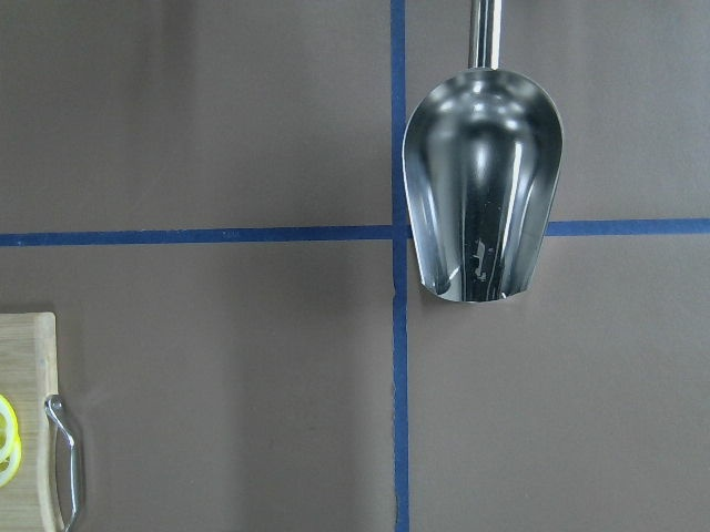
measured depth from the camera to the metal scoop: 13 in.
